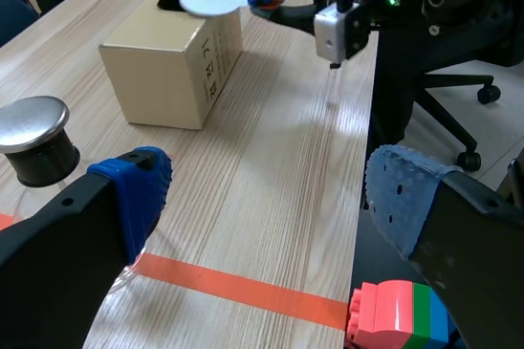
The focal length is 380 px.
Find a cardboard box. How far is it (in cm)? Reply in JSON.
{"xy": [169, 61], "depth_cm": 37.1}
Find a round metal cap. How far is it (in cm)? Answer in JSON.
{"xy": [29, 121], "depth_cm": 22.0}
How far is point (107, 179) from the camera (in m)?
0.098
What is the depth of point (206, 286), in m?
0.299
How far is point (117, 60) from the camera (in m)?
0.389
